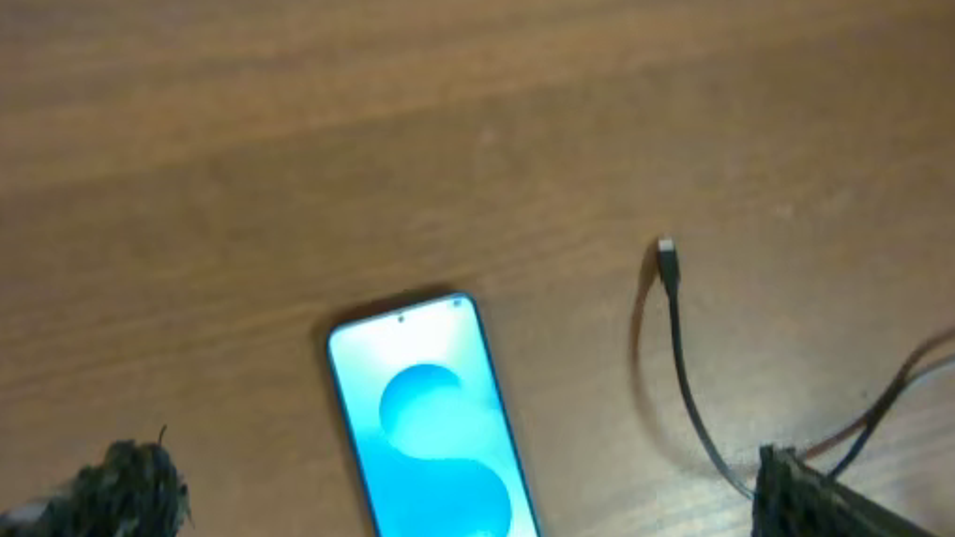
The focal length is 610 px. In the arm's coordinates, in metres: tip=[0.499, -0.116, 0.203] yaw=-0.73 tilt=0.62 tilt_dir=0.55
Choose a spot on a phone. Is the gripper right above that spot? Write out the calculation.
Phone: pixel (421, 397)
Going straight down, the gripper lands at: (390, 393)
Offset right in the picture ≈ 0.015 m
Offset up in the picture ≈ -0.002 m
Picture right, in the arm's axes = (cos(yaw), sin(yaw)) = (cos(-0.73), sin(-0.73)) = (0.745, -0.667)
Picture up, in the arm's axes = (-sin(yaw), cos(yaw)) = (0.667, 0.745)
Move = offset right * picture right + offset up * picture up = 0.015 * (0.745, -0.667) + (-0.002) * (0.667, 0.745) = (0.010, -0.011) m
Target = tip + move = (0.499, -0.116) + (0.010, -0.011) = (0.509, -0.127) m
Length of the move = sqrt(0.010^2 + (-0.011)^2) = 0.015 m
Lined up (within 0.02 m)? 0.015 < 0.02, so yes
